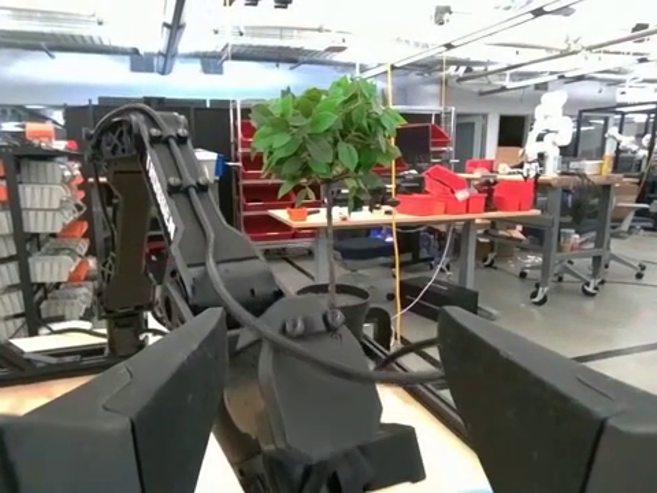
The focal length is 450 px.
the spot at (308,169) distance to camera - 0.57 m
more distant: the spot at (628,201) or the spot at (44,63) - the spot at (44,63)
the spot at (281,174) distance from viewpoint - 0.59 m
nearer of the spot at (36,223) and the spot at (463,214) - the spot at (36,223)
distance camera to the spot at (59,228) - 2.25 m
